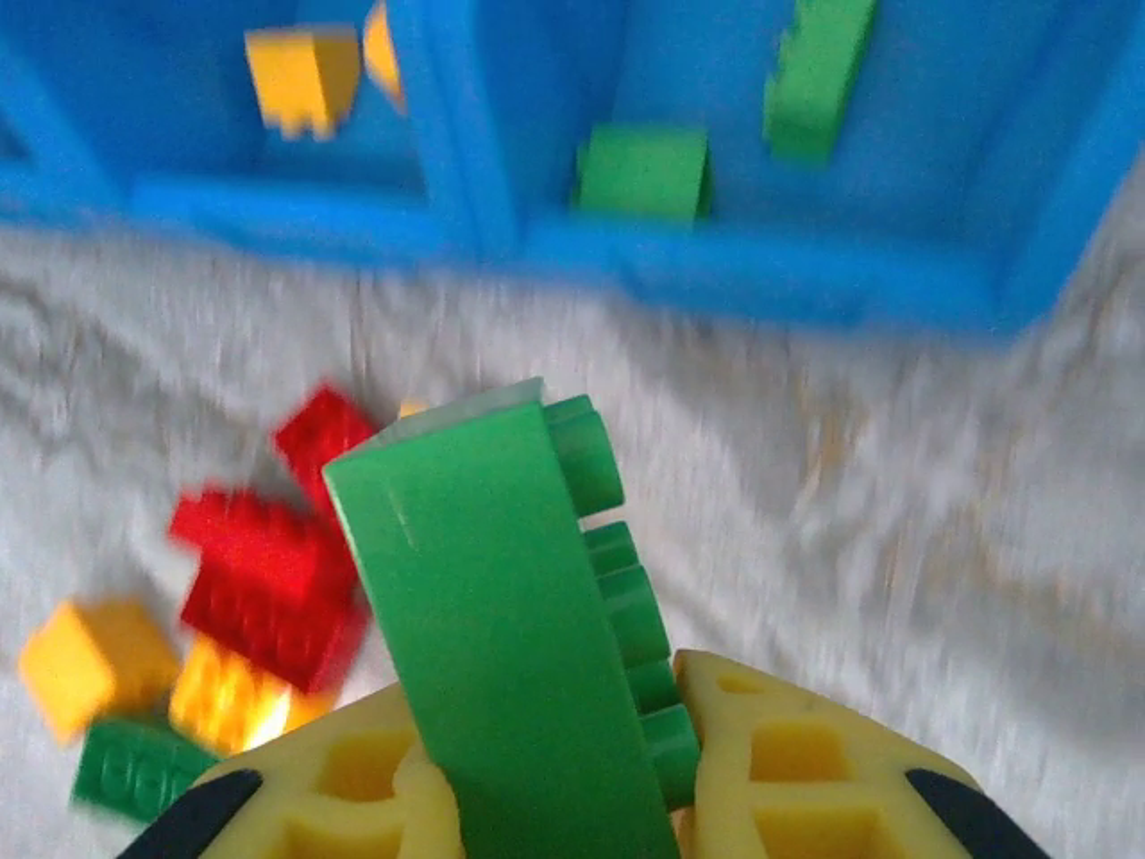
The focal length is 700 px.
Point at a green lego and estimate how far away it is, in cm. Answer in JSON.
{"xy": [523, 625], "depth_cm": 6.1}
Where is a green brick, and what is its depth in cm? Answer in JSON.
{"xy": [641, 170], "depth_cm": 22.2}
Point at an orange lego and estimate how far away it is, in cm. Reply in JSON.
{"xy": [101, 661], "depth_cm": 25.2}
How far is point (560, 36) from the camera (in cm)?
20.4
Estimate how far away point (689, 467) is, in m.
0.241
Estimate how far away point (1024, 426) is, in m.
0.217
